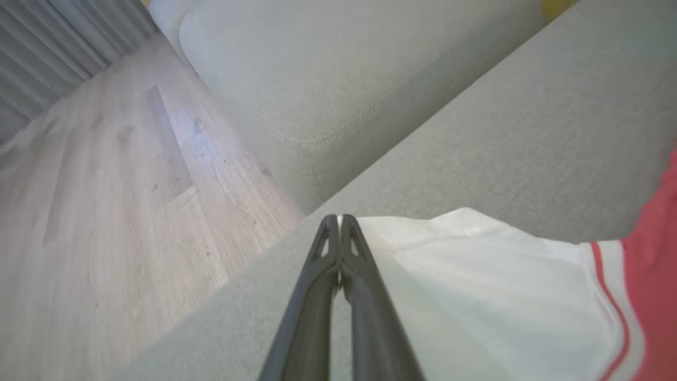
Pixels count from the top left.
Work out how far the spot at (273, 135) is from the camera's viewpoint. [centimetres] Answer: Roughly 40.6 centimetres
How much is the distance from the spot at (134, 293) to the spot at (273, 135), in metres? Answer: Roughly 0.710 metres
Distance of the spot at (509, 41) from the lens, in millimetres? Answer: Roughly 411 millimetres
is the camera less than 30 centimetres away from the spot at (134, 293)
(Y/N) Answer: N
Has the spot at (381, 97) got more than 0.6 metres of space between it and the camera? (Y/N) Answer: N
